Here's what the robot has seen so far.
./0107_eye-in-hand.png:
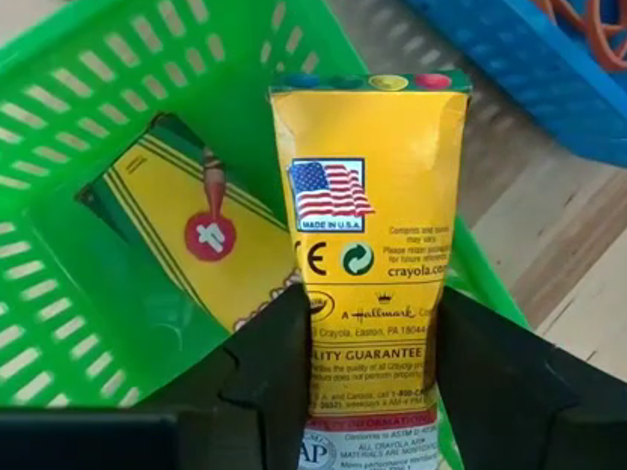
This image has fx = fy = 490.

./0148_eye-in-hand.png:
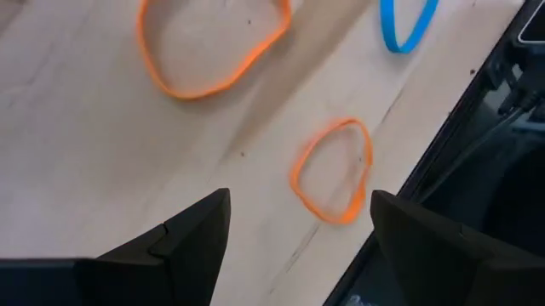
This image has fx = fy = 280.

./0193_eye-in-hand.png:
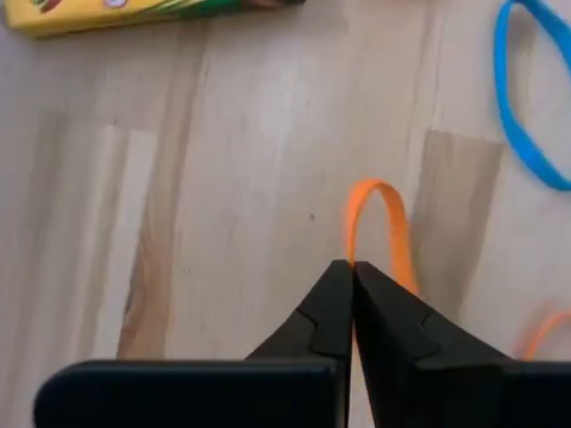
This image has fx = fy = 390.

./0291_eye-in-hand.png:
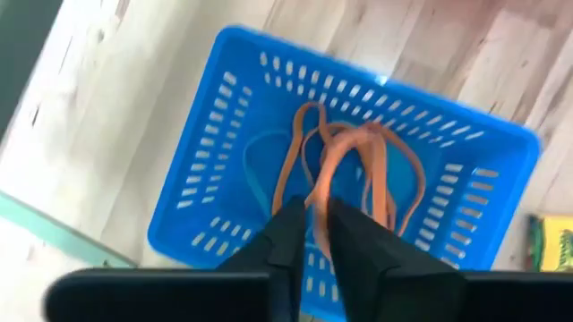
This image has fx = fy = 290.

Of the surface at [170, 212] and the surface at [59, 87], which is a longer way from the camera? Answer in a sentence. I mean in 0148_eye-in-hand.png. The surface at [170, 212] is deeper.
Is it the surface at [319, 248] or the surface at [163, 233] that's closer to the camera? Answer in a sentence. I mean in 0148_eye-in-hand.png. That would be the surface at [163, 233].
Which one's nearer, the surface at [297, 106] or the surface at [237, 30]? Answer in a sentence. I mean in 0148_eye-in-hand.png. The closer one is the surface at [237, 30].
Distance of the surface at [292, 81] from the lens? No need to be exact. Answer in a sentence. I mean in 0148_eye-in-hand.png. The depth is 14 centimeters.
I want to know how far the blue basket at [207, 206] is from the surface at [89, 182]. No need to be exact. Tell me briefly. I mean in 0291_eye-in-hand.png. Just about 9 centimeters.
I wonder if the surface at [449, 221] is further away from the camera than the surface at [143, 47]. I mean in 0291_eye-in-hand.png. no
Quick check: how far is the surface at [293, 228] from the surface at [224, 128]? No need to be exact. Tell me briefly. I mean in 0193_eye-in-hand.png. Estimated: 4 centimeters.
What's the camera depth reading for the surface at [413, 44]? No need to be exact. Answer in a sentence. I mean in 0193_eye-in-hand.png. It's about 14 centimeters away.
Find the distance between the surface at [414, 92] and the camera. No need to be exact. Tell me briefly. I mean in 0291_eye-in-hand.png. About 13 centimeters.
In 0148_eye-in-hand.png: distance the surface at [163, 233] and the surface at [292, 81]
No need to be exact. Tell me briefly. Somewhere around 10 centimeters.
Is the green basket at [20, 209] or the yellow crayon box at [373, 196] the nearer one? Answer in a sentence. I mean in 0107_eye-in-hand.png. The closer one is the yellow crayon box.
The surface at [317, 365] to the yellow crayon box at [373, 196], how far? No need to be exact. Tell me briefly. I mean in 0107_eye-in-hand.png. Estimated: 3 centimeters.
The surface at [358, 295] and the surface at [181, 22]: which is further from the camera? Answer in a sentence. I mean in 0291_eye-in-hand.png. It's the surface at [181, 22].
